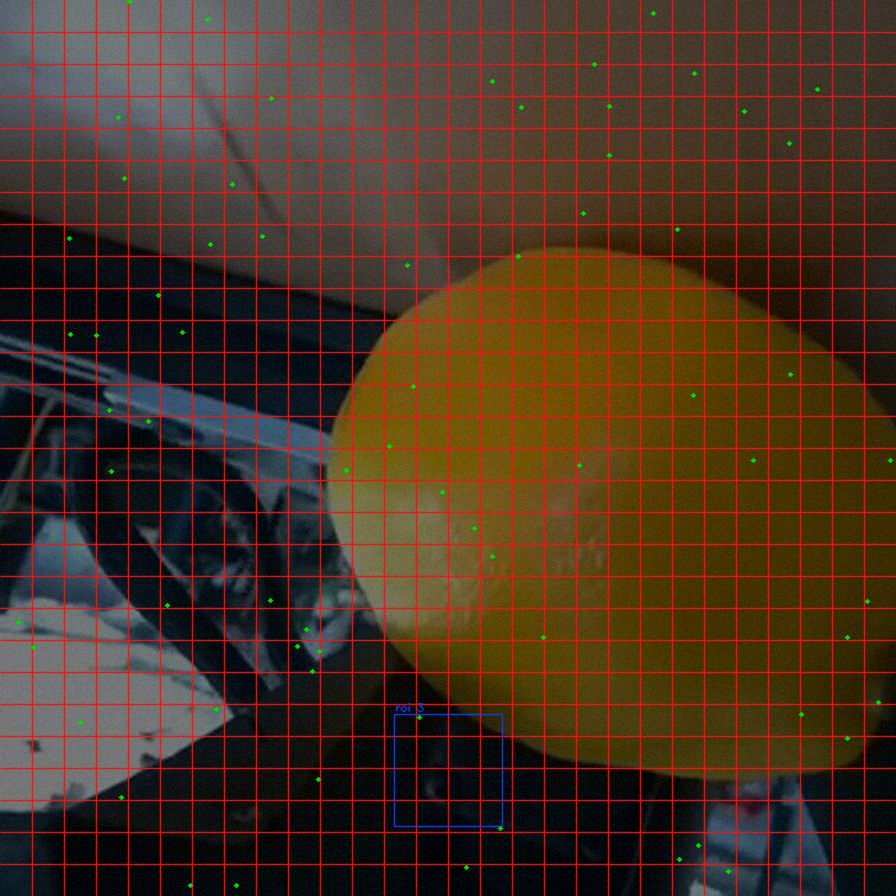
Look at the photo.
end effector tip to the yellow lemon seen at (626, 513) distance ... 0.038m
